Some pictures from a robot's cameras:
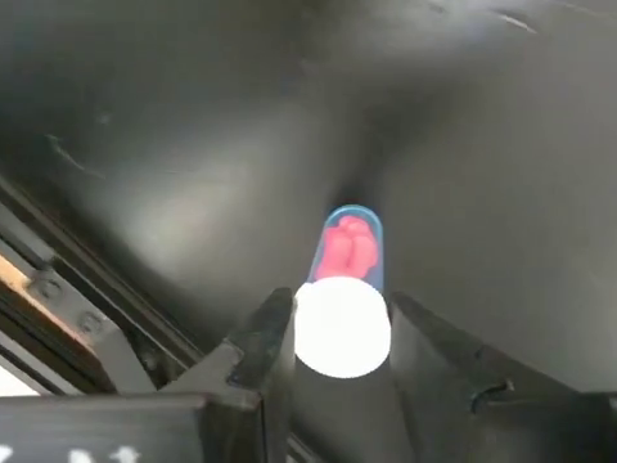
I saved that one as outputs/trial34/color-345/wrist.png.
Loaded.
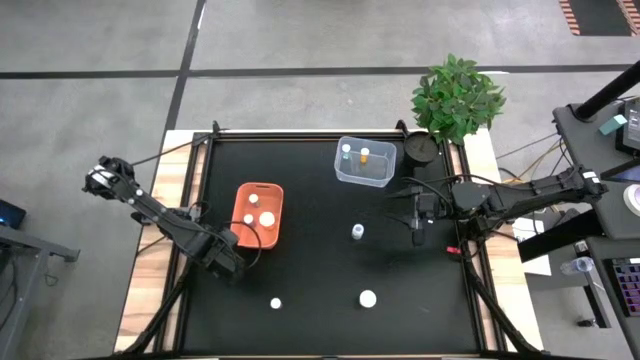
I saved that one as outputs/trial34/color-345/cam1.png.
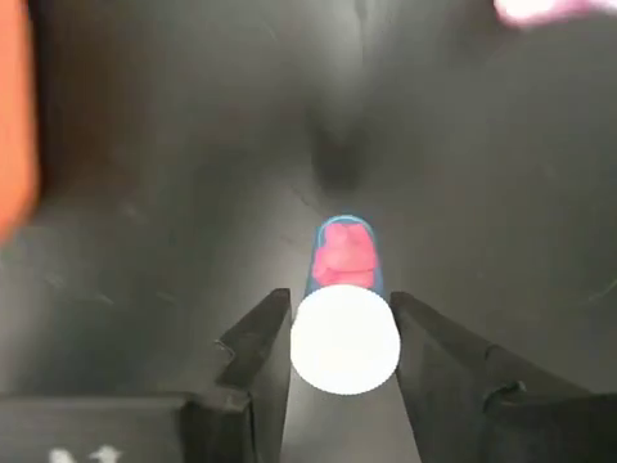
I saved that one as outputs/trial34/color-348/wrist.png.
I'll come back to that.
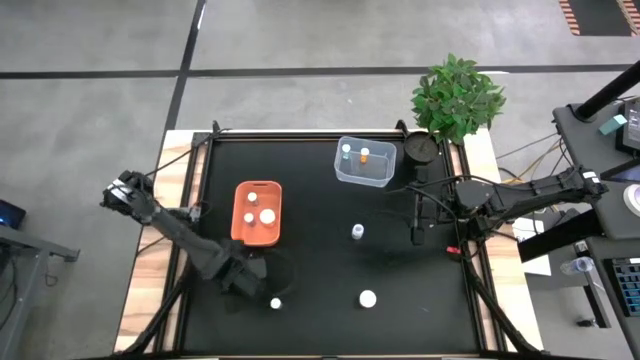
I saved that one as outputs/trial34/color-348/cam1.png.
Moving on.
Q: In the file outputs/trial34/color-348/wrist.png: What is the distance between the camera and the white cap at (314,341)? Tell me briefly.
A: 9.4cm.
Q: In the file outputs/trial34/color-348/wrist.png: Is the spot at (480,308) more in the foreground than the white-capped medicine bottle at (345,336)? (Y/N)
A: N
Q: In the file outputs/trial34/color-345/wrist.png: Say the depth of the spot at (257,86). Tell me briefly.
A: Maybe 15.0cm.
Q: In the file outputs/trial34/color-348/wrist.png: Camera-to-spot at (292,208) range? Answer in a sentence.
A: It's about 18.6cm away.
